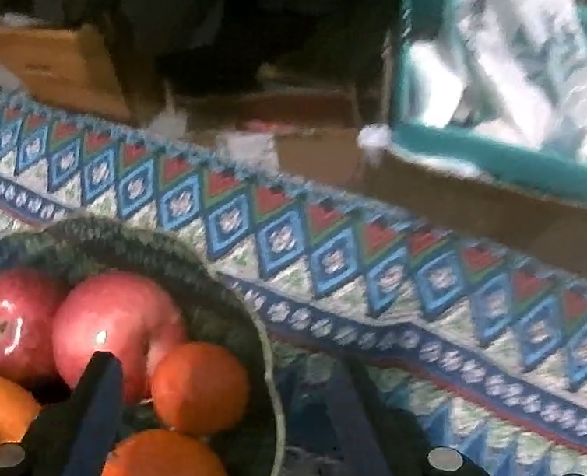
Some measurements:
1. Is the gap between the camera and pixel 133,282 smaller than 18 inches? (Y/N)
Y
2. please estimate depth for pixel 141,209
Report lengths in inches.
12.5 inches
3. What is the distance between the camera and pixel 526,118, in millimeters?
410 millimeters
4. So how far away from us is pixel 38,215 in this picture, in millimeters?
326 millimeters
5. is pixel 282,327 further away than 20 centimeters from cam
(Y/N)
Y
